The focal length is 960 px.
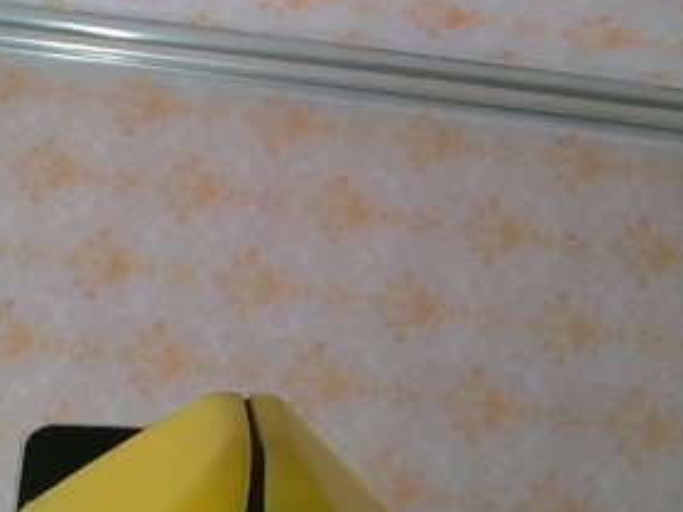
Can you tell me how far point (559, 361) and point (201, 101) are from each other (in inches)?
14.22

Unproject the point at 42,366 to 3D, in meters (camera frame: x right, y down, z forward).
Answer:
(-0.227, 0.083, 0.733)

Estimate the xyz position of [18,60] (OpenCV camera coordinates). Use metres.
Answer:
(-0.276, -0.168, 0.818)

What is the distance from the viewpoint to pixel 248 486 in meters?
0.10

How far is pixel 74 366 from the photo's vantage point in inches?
28.85

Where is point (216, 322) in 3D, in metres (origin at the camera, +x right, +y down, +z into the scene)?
(-0.096, 0.051, 0.745)

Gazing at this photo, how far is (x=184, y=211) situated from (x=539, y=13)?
317mm

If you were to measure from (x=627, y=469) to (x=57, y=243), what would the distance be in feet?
1.55

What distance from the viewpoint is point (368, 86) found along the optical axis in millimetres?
789

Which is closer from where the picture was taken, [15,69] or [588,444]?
[588,444]

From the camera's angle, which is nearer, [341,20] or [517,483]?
[517,483]

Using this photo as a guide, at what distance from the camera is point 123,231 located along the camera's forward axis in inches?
30.24

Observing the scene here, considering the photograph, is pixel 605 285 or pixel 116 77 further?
pixel 116 77

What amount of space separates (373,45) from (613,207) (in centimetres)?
23.7

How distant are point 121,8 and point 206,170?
0.15 m

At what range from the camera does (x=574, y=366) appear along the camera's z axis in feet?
2.41

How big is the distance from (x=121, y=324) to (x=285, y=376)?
0.13m

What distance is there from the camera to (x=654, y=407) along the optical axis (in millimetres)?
724

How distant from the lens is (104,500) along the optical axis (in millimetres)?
112

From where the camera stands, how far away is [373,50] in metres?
0.79

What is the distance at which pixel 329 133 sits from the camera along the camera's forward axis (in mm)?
797

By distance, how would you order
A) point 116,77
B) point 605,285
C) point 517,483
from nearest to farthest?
point 517,483
point 605,285
point 116,77

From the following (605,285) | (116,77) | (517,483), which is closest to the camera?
(517,483)
